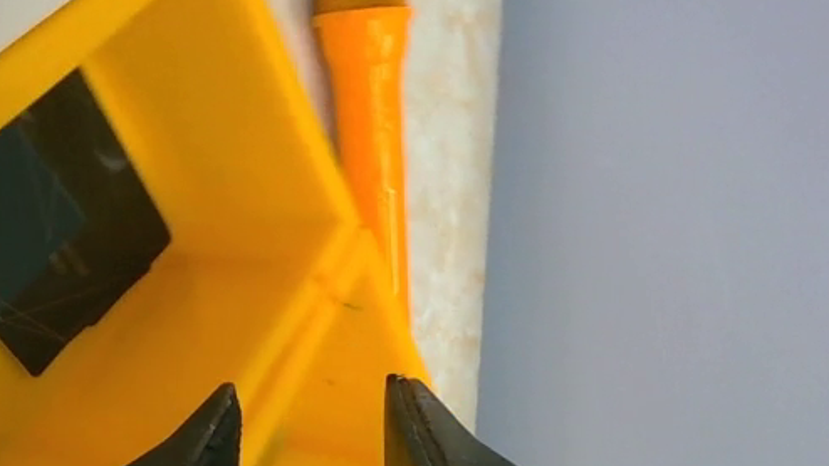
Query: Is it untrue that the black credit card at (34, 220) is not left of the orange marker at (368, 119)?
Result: yes
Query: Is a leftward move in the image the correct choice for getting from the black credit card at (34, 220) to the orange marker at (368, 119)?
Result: no
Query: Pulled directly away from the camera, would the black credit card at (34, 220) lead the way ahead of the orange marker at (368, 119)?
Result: no
